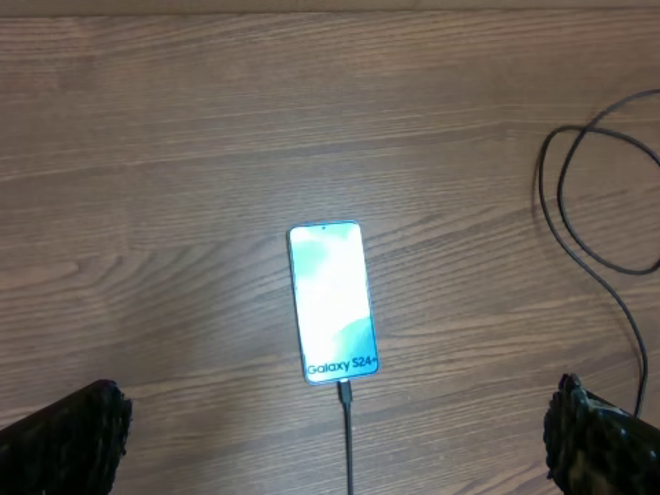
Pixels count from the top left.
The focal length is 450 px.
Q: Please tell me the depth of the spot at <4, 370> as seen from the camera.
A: Somewhere near 39.9 cm.
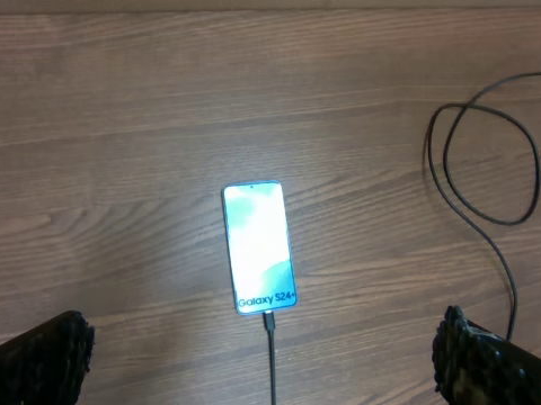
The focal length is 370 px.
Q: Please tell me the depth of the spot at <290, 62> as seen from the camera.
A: Somewhere near 51.8 cm.
